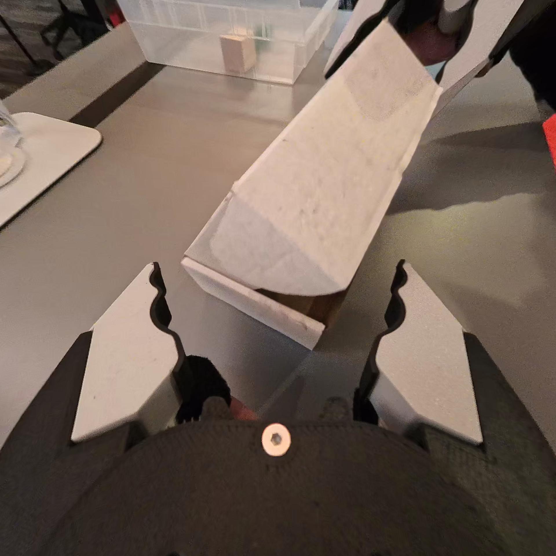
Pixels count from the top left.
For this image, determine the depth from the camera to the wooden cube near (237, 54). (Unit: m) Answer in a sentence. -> The distance between the lens and the wooden cube near (237, 54) is 0.347 m.
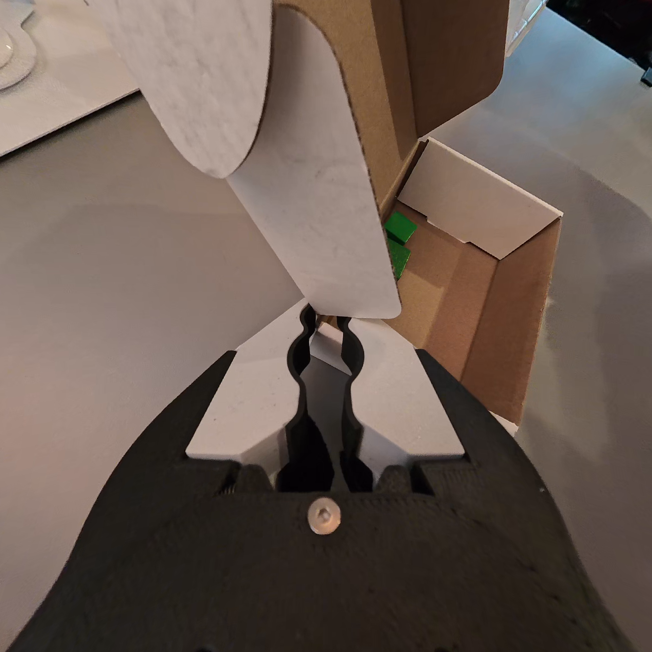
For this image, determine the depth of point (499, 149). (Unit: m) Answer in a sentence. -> The distance between the lens and point (499, 149) is 0.282 m.
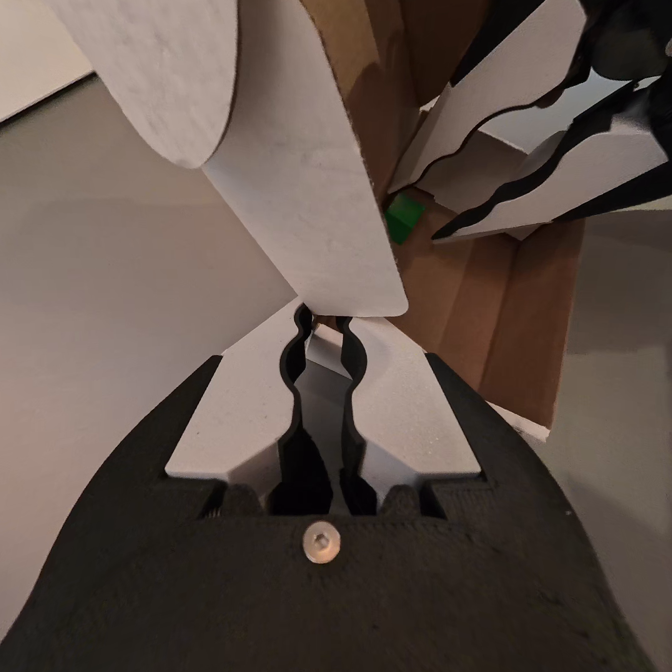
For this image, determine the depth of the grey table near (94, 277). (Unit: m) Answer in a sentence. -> The distance between the lens and the grey table near (94, 277) is 0.162 m.
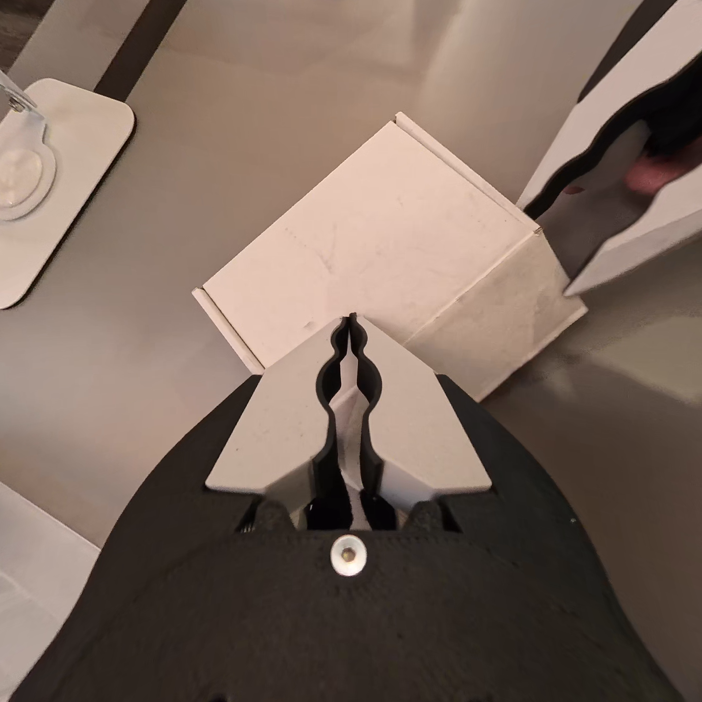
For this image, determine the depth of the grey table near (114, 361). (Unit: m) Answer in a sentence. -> The distance between the lens and the grey table near (114, 361) is 0.234 m.
